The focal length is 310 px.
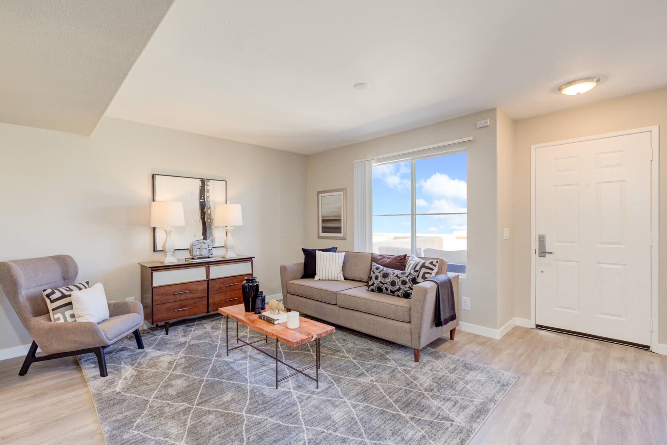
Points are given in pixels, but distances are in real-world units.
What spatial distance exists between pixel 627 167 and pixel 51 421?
16.9ft

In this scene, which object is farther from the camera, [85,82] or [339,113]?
[339,113]

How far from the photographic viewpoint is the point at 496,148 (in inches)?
132

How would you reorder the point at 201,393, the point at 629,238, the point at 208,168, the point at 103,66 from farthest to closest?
the point at 208,168 > the point at 629,238 > the point at 201,393 > the point at 103,66

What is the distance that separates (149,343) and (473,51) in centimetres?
394

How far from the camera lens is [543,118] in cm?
357

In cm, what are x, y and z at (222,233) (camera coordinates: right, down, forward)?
(-159, 15, 445)

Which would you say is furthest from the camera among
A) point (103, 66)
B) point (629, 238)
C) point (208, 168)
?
point (208, 168)

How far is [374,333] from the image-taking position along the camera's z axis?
308 centimetres

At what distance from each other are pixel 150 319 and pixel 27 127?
2.28 m

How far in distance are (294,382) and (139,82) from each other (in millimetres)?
2816

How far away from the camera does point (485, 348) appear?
3.08 metres

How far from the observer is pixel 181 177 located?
407cm

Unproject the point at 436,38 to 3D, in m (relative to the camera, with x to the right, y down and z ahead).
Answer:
(0.68, -1.22, 2.07)

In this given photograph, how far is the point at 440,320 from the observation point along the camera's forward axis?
2.91 metres

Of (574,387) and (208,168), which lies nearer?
(574,387)

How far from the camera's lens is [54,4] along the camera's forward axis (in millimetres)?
1340

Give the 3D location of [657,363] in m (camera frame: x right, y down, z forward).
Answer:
(2.82, 1.23, 2.70)

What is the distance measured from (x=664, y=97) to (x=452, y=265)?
98.1 inches

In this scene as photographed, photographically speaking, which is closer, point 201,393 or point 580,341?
point 201,393

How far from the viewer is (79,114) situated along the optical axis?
2.72 metres

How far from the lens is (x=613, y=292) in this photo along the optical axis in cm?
316

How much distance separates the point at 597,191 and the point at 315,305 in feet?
10.8
